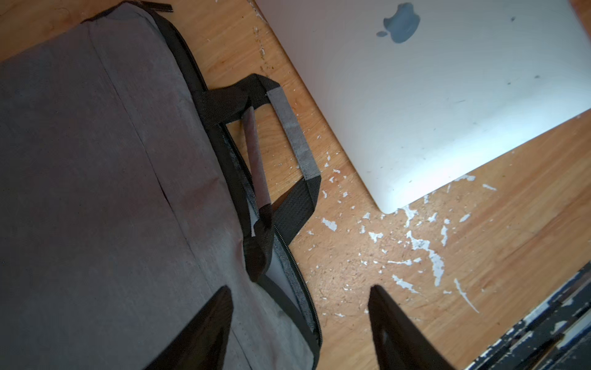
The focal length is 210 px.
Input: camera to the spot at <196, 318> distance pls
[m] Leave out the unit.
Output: 0.076
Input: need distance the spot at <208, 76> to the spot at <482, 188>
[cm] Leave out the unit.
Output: 34.6
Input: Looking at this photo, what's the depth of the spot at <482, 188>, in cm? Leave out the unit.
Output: 25.0
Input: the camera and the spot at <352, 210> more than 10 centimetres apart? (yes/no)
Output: Yes
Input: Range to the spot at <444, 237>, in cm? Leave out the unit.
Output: 24.7
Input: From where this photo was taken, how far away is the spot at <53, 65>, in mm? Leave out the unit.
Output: 196
